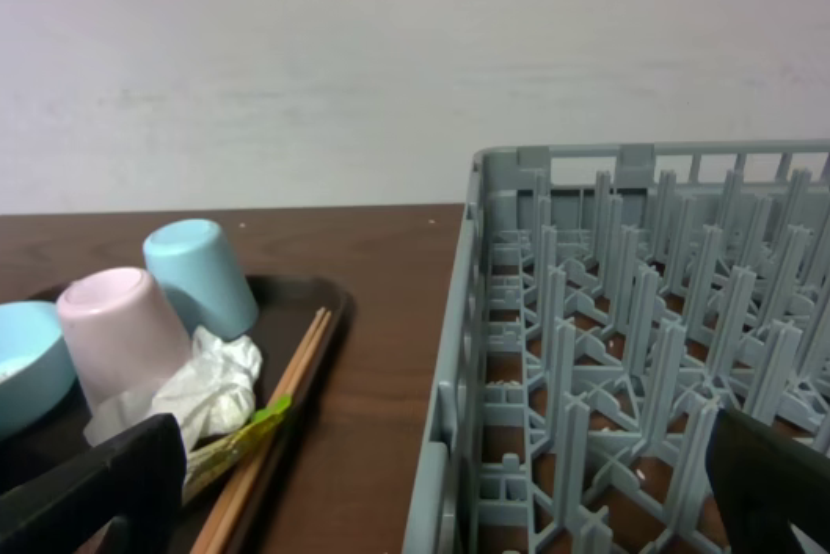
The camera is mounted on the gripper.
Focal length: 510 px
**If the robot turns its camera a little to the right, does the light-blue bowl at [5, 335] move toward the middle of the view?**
no

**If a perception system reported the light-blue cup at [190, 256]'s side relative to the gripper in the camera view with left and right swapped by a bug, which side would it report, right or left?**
right

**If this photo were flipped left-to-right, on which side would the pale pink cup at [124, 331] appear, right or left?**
right

